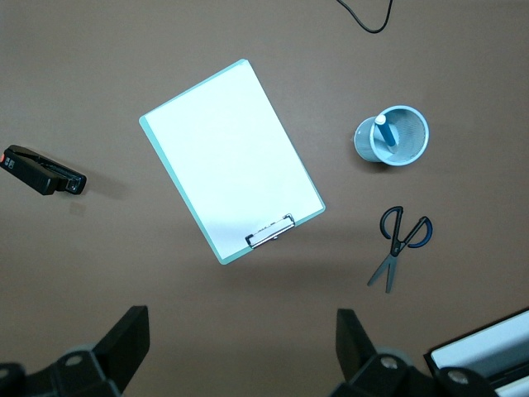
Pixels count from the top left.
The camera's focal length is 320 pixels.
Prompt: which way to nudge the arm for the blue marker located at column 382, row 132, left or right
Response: right

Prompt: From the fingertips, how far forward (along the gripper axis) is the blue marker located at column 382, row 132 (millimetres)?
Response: approx. 339 mm

